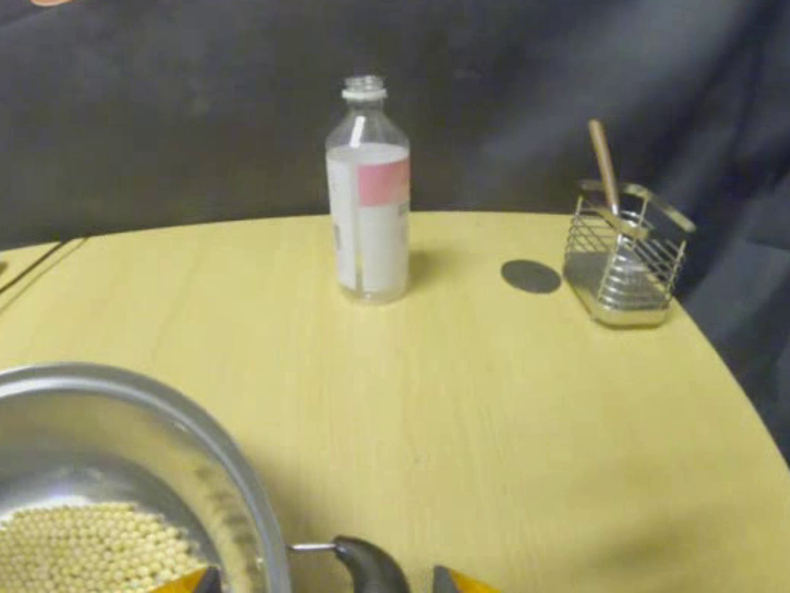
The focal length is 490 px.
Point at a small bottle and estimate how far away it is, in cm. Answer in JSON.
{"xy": [366, 147], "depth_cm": 29.9}
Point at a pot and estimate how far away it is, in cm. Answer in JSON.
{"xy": [54, 434], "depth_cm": 23.1}
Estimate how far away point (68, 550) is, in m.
0.22
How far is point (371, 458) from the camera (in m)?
0.27
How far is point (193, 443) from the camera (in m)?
0.19
